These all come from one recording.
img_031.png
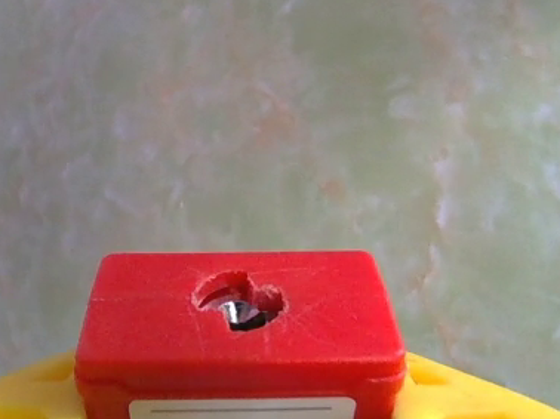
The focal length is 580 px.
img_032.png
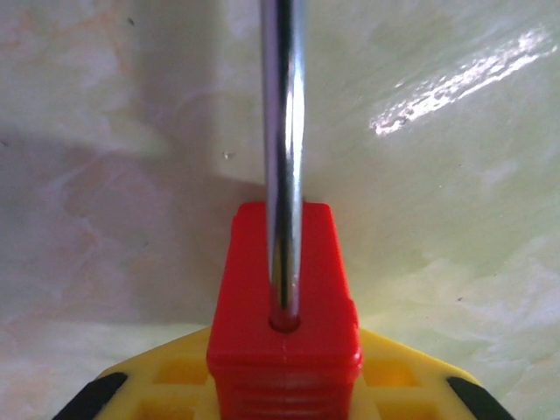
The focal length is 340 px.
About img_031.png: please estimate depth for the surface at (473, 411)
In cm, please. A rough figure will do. approx. 8 centimetres
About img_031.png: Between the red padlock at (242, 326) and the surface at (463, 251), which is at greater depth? the surface at (463, 251)
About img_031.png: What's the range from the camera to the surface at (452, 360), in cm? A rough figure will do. approx. 30 centimetres
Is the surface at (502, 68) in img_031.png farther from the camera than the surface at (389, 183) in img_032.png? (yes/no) yes
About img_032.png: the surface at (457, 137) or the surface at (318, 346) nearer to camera the surface at (318, 346)
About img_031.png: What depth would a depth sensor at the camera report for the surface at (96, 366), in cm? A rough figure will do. approx. 7 centimetres
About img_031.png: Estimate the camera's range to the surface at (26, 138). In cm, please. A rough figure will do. approx. 37 centimetres
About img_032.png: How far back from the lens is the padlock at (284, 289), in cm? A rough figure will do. approx. 5 centimetres
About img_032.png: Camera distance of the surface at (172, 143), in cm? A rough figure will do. approx. 7 centimetres
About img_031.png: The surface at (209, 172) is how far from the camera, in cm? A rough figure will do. approx. 33 centimetres
